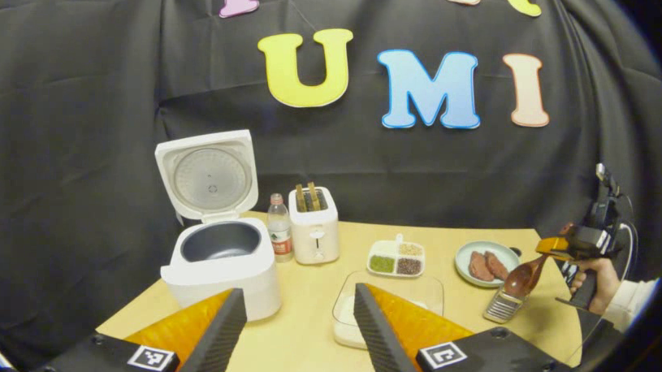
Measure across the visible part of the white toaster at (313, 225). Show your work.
Physical size ≈ 12.3 cm
Edges: (291, 228), (337, 223)
Size in the image = √((337 − 291)² + (228 − 223)²) = 46 px
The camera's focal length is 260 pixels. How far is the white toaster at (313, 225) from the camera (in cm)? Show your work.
Depth = focal length × physical size / size in the image = 260 × 12.3 / 46 = 69.5 cm
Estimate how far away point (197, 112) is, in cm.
105.0
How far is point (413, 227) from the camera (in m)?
0.964
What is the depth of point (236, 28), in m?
0.900
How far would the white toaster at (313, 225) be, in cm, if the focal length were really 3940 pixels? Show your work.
Depth = focal length × physical size / size in the image = 3940 × 12.3 / 46 = 1053.5 cm
